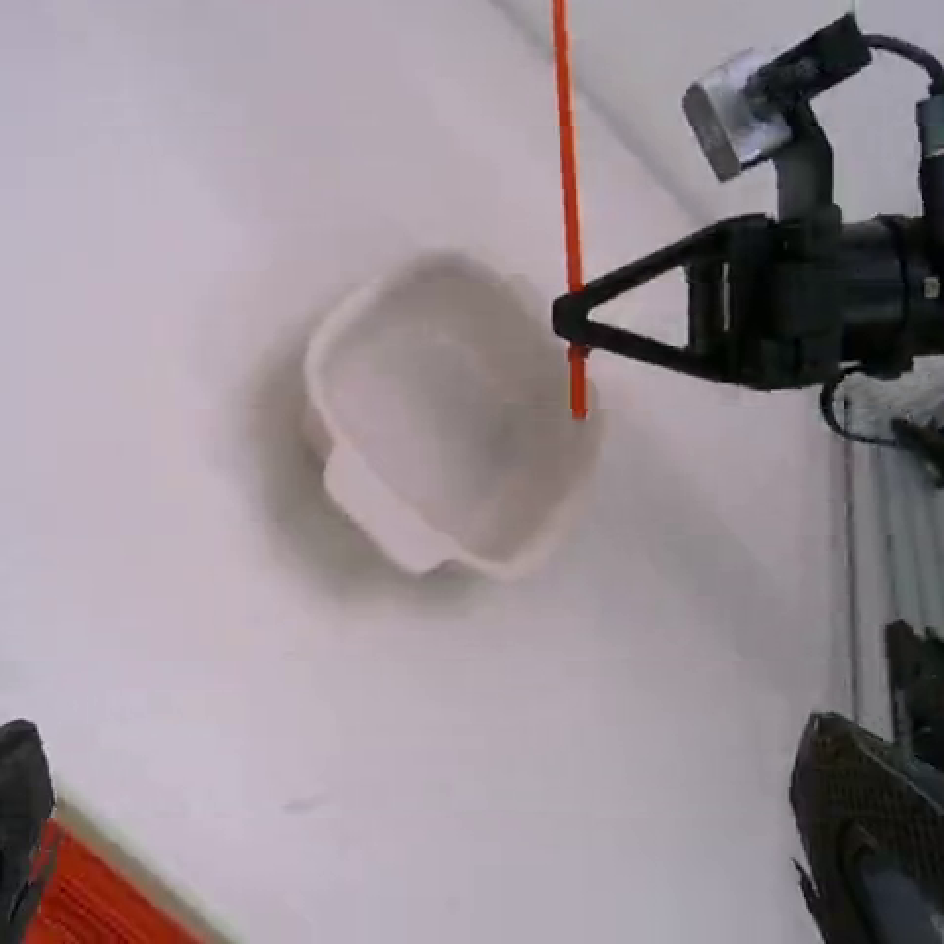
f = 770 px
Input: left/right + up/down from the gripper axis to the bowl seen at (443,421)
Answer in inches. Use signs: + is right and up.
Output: (0.5, -3.2)
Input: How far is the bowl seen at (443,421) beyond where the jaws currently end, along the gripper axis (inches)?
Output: 12.4
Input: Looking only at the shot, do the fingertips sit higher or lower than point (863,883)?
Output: higher
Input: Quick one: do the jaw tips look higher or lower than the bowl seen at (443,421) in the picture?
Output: lower
